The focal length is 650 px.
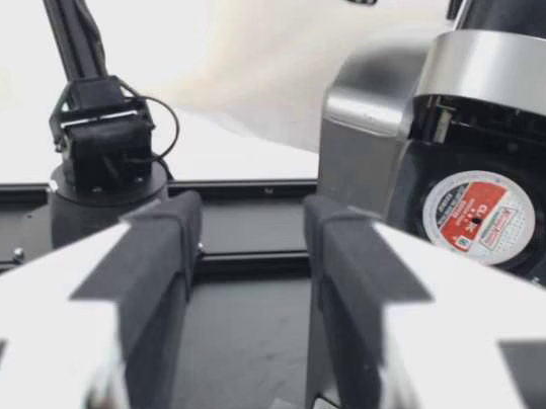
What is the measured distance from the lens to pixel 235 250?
0.737 m

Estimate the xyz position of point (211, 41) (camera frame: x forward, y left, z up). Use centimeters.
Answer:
(101.2, 9.7, 25.7)

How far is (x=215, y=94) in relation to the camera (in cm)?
105.8

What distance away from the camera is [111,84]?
2.130 ft

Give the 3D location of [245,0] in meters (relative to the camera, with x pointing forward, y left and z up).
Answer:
(0.975, 0.041, 0.308)

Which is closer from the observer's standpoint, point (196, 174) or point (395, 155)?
point (395, 155)

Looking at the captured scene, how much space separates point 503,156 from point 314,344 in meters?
0.253

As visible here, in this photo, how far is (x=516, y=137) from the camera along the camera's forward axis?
1.066 feet

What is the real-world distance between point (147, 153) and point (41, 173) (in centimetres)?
27.2

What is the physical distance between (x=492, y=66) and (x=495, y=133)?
53 mm

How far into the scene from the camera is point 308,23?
0.988 m

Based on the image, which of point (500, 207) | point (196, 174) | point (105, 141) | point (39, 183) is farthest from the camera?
point (196, 174)

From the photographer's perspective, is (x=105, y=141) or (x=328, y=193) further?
(x=105, y=141)

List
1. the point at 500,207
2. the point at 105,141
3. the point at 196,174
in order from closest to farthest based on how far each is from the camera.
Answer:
the point at 500,207
the point at 105,141
the point at 196,174

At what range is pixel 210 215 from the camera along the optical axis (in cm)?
82.8

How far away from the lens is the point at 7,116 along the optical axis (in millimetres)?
978

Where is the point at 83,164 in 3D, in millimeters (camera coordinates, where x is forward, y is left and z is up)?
(636, 188, 40)

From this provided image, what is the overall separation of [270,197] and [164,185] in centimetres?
22.3

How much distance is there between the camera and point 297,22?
3.241 ft

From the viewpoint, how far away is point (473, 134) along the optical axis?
337 millimetres

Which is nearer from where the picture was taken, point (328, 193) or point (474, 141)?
point (474, 141)

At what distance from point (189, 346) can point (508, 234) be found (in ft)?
1.258

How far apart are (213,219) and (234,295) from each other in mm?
152
